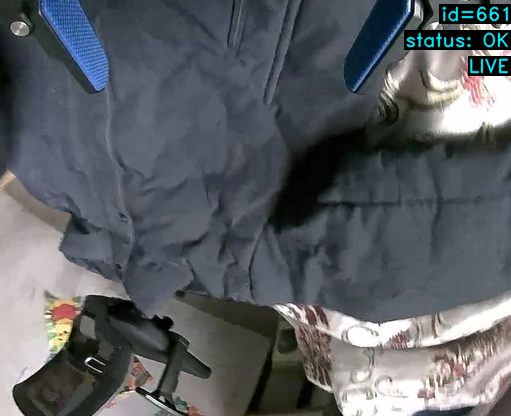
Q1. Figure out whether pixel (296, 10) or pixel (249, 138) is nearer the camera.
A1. That's pixel (296, 10).

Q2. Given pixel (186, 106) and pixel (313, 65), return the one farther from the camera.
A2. Pixel (186, 106) is the farther one.

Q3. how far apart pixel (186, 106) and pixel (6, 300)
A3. Roughly 205.4 cm in a straight line.

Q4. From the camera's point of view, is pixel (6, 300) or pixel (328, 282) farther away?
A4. Pixel (6, 300).

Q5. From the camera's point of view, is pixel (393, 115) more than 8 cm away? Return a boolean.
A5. true

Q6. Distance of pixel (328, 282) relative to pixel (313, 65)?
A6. About 20.8 cm.

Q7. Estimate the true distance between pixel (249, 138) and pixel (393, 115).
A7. My estimate is 12.7 cm.

